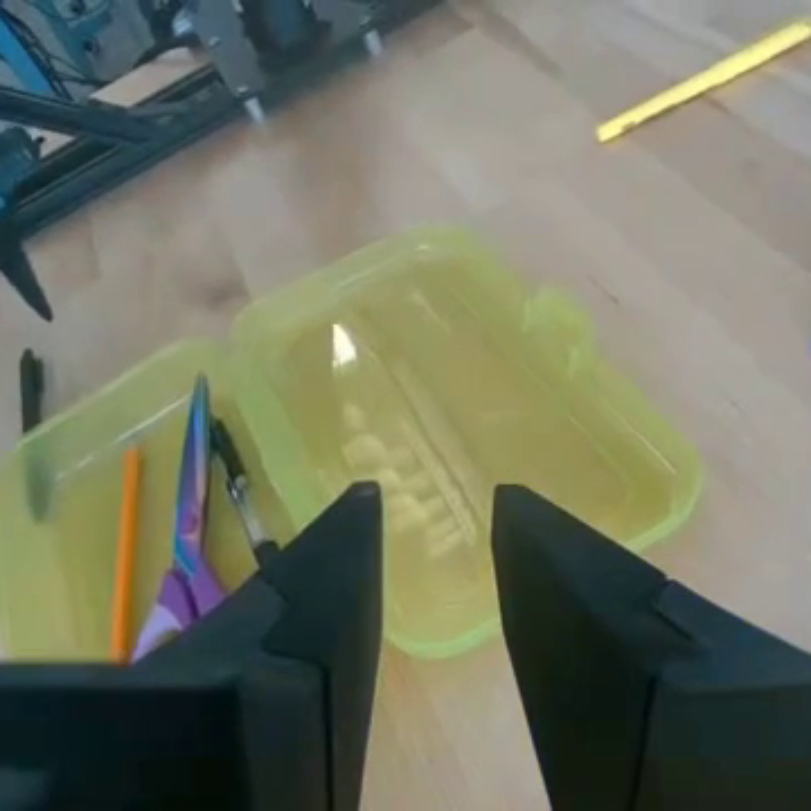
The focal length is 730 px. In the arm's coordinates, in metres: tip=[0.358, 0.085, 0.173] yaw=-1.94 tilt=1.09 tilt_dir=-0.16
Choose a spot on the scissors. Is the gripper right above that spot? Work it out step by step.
Scissors: pixel (190, 553)
Going straight down, the gripper lands at: (605, 783)
Error right in the picture ≈ -0.163 m
Error up in the picture ≈ 0.104 m
Picture right, in the arm's axes = (cos(yaw), sin(yaw)) = (cos(-1.94), sin(-1.94)) = (-0.361, -0.933)
Picture up, in the arm's axes = (-sin(yaw), cos(yaw)) = (0.933, -0.361)
Move = error right · picture right + error up · picture up = -0.163 · (-0.361, -0.933) + 0.104 · (0.933, -0.361) = (0.156, 0.115) m
New position = tip + move = (0.358, 0.085) + (0.156, 0.115) = (0.514, 0.200) m
Length of the move = √(0.156² + 0.115²) = 0.194 m
Lined up (within 0.02 m)? 0.194 ≥ 0.02, so no
